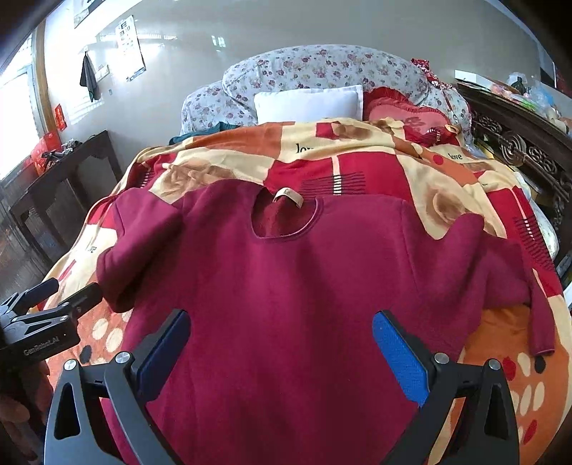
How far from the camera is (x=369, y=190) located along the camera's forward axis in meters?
0.307

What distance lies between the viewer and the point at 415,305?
160 mm

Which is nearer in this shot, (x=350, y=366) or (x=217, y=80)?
(x=350, y=366)

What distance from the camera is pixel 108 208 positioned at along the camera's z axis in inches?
15.71

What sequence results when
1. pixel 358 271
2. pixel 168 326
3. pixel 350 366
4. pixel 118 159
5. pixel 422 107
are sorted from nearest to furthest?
pixel 168 326
pixel 350 366
pixel 358 271
pixel 422 107
pixel 118 159

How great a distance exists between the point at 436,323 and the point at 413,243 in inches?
3.12

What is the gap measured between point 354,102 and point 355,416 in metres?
0.839

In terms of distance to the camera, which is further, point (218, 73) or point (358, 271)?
point (218, 73)

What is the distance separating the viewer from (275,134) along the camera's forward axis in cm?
46.7

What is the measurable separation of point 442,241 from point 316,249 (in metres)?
0.147

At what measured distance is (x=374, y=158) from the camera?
1.179ft

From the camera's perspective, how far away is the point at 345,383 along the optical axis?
0.143 metres

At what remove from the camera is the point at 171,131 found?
1183mm

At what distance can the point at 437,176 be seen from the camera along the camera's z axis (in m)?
0.332

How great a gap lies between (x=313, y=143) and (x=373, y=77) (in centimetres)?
55.1

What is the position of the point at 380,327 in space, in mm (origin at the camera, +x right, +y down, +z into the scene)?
(51, 41, 99)

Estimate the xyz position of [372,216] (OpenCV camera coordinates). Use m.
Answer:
(0.099, -0.033, 0.224)

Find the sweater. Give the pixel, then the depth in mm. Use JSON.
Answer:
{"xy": [304, 278], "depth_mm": 200}
